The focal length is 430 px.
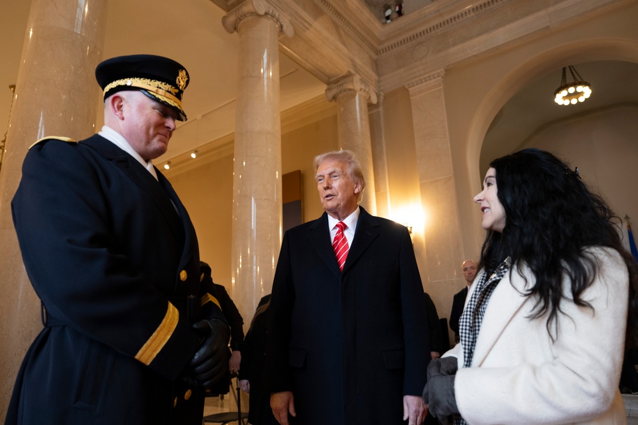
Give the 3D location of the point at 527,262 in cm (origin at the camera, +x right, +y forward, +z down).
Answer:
(68, 140, 17)

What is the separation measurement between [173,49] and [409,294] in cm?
803

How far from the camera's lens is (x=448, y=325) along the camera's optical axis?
7.22m

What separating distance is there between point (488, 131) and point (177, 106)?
11.5 m

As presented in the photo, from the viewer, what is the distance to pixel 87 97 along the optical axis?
11.1 ft

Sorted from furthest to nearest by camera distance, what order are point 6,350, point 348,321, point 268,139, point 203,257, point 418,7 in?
point 203,257 → point 418,7 → point 268,139 → point 6,350 → point 348,321

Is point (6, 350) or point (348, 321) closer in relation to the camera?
point (348, 321)

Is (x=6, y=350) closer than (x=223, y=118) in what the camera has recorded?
Yes

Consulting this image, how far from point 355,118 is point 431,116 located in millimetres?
1441

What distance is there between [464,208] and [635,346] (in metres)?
6.20

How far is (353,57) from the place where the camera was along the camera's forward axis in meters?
8.16

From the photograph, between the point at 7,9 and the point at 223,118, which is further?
the point at 223,118

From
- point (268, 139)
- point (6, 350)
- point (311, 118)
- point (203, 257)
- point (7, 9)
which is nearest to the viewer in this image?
point (6, 350)

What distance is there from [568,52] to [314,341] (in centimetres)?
746

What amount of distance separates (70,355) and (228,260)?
10.5 m

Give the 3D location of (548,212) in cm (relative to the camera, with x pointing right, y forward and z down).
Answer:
(78, 146, 0)

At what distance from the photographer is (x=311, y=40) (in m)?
7.18

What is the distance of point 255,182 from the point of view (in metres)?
5.41

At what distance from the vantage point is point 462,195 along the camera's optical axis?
24.7 ft

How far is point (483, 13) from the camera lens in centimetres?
781

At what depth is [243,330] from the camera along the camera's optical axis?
16.9 ft

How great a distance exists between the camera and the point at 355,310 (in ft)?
6.77

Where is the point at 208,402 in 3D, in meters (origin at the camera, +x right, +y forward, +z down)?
(-1.76, 6.82, 3.04)
